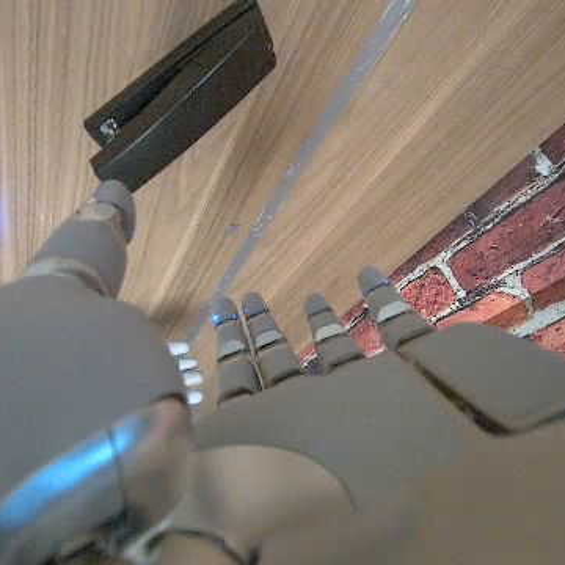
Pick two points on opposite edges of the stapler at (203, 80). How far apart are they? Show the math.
Real size ≈ 14.4 cm
Opposite edges: (92, 170), (267, 29)
Size in the image = √((267 - 92)² + (170 - 29)²) = 225 px
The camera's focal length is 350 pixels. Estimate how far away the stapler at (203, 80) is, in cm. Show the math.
Depth = focal length × real size / size in the image = 350 × 14.4 / 225 = 22.4 cm
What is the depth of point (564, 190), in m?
0.390
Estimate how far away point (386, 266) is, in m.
0.536
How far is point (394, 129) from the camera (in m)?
0.345
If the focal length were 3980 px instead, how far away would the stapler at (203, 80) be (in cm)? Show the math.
Depth = focal length × real size / size in the image = 3980 × 14.4 / 225 = 254.7 cm
